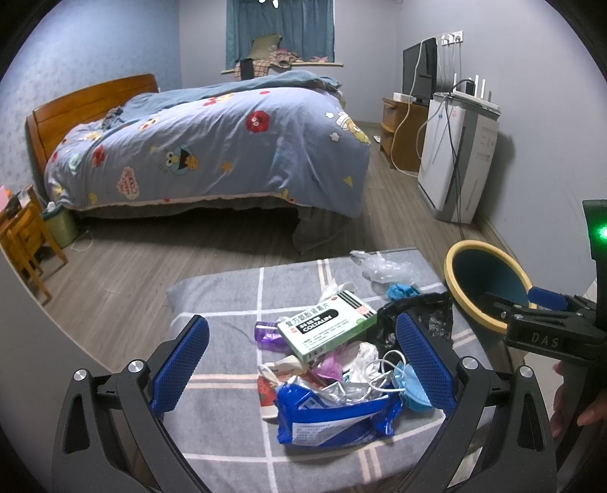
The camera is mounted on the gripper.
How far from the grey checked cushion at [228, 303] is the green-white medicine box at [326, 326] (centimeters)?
About 19.2 centimetres.

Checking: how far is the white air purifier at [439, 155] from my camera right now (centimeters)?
About 93.4 centimetres.

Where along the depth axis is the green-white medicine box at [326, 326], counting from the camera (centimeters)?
About 30.1 centimetres.

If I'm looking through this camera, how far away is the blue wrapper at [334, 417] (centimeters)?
About 19.5 centimetres.

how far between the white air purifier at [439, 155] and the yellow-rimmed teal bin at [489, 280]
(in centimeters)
About 73.3 centimetres.

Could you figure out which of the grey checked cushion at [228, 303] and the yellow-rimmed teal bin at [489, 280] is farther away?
The yellow-rimmed teal bin.

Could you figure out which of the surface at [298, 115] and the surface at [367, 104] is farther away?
The surface at [367, 104].

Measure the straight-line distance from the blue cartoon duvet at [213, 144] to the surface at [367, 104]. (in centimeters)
About 273.9 centimetres.

